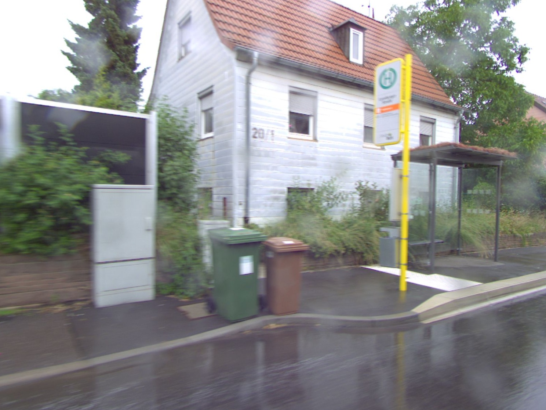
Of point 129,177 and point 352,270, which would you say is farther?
point 352,270

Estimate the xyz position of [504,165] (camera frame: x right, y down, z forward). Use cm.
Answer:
(944, -155, 1533)

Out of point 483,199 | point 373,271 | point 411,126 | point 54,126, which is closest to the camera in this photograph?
point 54,126

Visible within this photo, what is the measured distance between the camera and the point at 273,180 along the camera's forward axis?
30.2 feet

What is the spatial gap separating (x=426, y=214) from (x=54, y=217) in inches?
329

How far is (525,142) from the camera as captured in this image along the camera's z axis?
579 inches

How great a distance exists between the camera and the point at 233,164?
27.8 feet

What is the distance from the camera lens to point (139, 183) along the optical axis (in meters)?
4.85

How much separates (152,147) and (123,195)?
1147 mm

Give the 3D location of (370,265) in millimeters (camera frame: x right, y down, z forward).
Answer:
(2060, 1225, 7772)

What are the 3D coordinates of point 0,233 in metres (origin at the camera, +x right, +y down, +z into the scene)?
(-3.44, 0.35, 4.37)

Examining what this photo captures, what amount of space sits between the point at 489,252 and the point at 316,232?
19.7 ft

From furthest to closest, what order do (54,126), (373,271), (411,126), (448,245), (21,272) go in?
(411,126)
(448,245)
(373,271)
(54,126)
(21,272)

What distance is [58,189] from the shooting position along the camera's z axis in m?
4.25

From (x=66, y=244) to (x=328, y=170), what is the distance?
24.2ft

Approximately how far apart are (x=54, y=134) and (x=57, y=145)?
146 millimetres

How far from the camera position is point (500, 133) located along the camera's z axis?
15954mm

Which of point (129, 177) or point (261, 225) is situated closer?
point (129, 177)

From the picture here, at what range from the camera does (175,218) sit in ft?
18.5

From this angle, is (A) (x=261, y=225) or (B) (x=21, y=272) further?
(A) (x=261, y=225)

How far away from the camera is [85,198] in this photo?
15.5 ft

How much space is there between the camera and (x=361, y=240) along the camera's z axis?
801 centimetres

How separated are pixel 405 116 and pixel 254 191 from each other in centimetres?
403
